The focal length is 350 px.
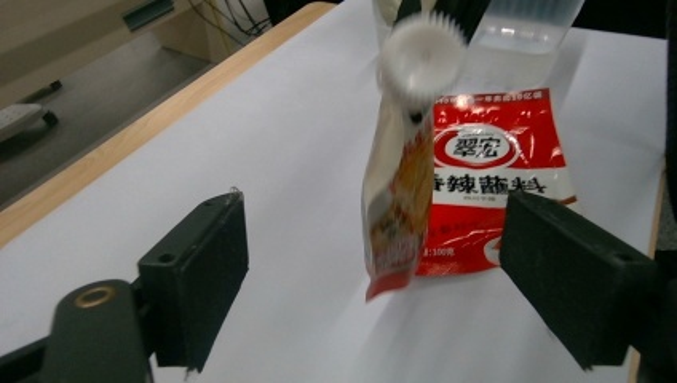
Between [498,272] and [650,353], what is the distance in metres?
0.22

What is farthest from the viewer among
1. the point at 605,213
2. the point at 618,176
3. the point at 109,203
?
the point at 109,203

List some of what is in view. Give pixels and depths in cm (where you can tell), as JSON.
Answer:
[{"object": "pouch", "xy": [395, 216], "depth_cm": 15.4}, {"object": "white screw cap", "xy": [419, 51]}]

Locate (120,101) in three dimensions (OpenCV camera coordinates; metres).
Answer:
(-1.016, -0.420, 1.601)

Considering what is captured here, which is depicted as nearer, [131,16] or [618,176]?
[618,176]

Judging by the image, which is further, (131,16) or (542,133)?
(131,16)

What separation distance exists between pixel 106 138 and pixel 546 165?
1628 mm

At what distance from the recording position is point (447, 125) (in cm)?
37.1

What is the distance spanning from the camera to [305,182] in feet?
1.15

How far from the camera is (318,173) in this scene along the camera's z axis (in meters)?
0.36

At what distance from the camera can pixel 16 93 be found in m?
1.11

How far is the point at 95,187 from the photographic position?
0.38m

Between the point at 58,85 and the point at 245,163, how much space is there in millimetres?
1980

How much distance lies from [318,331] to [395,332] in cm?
5.6

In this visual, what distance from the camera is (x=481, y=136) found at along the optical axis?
0.35 m

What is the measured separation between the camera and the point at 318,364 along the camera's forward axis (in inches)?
9.44

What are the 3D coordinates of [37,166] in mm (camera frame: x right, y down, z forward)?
(-1197, -99, 1365)

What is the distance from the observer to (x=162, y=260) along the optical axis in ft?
0.22
